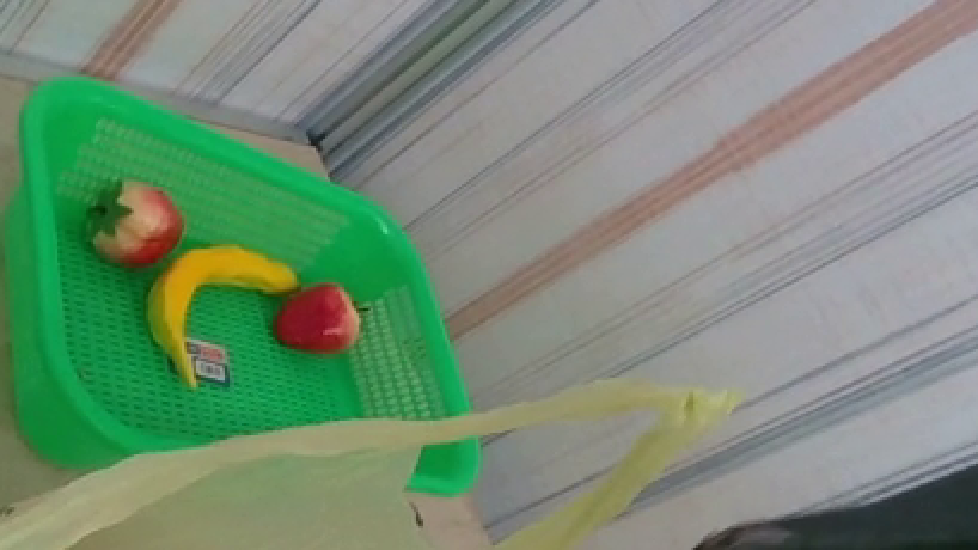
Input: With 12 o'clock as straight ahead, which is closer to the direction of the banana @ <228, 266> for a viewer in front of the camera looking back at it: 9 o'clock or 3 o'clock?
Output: 3 o'clock
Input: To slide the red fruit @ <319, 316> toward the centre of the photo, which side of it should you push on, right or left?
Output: left
